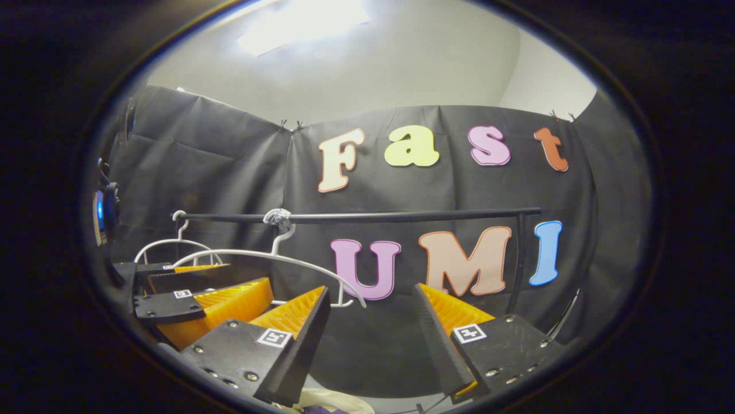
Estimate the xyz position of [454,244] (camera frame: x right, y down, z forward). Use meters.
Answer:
(0.297, 0.130, 0.579)

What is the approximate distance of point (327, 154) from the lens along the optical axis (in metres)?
0.900

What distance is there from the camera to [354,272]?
0.713 metres

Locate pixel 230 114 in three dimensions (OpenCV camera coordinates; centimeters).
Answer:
(-75.4, -59.8, 63.5)

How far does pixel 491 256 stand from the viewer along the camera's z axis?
0.532m

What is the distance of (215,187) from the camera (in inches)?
22.81

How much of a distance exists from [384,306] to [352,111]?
1.223 meters

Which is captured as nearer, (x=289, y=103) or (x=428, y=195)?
(x=428, y=195)

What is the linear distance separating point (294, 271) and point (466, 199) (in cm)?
83.1

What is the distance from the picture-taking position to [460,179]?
646mm

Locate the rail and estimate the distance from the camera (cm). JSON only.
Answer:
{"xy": [402, 217], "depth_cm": 29.5}

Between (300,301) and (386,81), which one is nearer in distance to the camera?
(300,301)

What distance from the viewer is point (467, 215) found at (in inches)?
10.94

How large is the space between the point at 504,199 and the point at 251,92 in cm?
177.1

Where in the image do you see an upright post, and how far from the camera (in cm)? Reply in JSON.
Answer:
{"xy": [519, 259], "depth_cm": 23.5}

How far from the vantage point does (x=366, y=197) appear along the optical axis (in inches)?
29.82

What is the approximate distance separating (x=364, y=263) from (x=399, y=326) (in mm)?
340

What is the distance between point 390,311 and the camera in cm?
62.5
